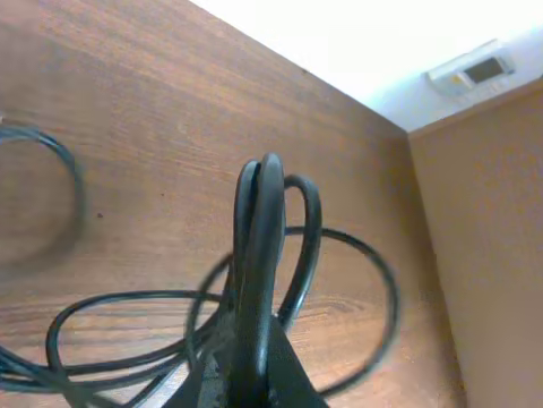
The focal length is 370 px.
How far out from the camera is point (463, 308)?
0.843m

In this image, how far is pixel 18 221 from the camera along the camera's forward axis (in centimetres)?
27.3

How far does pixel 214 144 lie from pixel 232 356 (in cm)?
39.7

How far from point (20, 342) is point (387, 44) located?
25.48 inches

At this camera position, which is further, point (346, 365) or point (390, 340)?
point (390, 340)

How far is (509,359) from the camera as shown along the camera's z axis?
2.529ft

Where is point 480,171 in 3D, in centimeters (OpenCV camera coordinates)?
(48.0, -7.4, 86.2)

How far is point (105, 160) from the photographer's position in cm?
33.9

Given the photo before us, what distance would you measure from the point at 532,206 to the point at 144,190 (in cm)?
79.3

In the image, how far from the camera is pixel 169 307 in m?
0.348

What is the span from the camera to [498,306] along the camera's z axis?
798 millimetres

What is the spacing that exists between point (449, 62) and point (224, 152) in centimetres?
50.0

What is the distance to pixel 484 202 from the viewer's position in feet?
2.778

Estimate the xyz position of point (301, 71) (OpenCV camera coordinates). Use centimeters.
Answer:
(5.2, -23.3, 65.3)

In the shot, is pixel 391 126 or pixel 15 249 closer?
pixel 15 249

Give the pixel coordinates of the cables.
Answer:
[261,239]

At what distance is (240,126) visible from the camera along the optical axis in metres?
0.493

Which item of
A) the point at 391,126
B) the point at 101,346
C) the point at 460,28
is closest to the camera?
the point at 101,346
